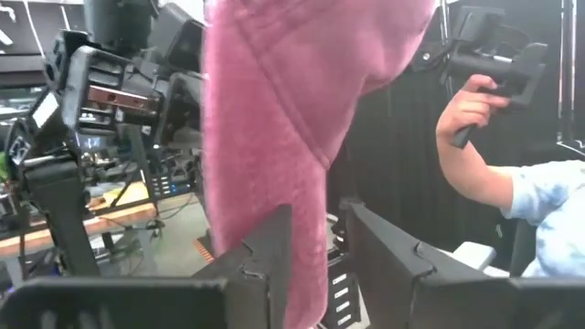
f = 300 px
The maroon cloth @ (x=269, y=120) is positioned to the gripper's left.
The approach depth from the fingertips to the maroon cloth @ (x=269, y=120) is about 1.0 cm.
